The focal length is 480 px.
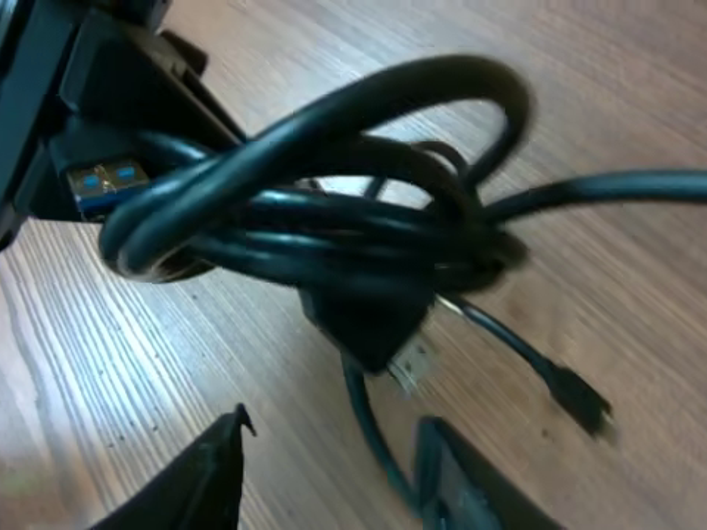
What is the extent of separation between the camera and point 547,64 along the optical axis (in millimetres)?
315

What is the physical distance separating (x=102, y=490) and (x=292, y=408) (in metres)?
0.169

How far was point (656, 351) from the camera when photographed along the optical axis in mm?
264

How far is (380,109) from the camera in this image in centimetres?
6.7

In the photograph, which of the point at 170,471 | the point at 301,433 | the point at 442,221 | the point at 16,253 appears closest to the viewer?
the point at 170,471

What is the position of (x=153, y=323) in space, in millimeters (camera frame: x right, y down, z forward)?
(-156, 46, 367)

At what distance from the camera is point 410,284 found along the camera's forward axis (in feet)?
0.281

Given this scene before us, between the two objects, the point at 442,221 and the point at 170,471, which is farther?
the point at 442,221

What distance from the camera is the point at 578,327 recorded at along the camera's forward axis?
278 mm

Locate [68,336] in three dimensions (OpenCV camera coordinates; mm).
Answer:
(-240, 60, 391)

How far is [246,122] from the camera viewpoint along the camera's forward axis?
37.9cm

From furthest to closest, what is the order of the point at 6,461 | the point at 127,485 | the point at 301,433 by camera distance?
1. the point at 6,461
2. the point at 127,485
3. the point at 301,433

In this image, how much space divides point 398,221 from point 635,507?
256mm

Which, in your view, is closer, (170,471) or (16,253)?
(170,471)

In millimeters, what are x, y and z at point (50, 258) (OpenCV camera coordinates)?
(-272, -6, 416)

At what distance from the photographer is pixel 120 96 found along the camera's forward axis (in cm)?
11.1

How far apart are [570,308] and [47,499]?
40.9 cm

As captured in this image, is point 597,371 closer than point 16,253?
Yes

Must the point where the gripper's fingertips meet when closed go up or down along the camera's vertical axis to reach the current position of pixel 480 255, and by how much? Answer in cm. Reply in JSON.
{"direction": "up", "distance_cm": 3.6}

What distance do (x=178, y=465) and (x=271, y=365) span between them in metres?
0.265

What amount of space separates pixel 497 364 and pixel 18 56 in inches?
10.46

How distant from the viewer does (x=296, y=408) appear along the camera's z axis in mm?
318

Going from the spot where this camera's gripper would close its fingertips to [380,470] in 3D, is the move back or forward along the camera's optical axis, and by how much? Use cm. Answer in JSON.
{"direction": "forward", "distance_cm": 19.9}

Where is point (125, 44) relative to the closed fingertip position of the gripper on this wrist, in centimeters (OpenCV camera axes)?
(-4.8, -8.5, 1.2)

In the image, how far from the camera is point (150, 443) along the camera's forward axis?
1.136 feet

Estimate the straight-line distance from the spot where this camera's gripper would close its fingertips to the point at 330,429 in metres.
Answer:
0.225

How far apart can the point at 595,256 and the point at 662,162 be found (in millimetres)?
67
